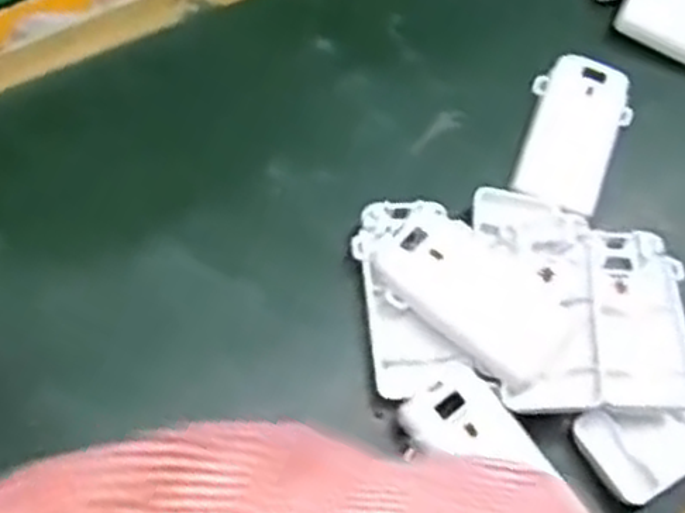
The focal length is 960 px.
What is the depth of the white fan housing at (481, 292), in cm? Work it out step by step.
Edge pixels: (399, 227), (554, 363)
Real span ≈ 9.6 cm
Span in pixels = √((554 - 399)² + (363 - 227)²) = 206 px
Depth = focal length × real span / span in pixels = 960 × 9.6 / 206 = 44.7 cm
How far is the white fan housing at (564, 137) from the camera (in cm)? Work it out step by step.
Edge pixels: (596, 61), (541, 203)
Real span ≈ 8.0 cm
Span in pixels = √((596 - 541)² + (203 - 61)²) = 152 px
Depth = focal length × real span / span in pixels = 960 × 8.0 / 152 = 50.5 cm
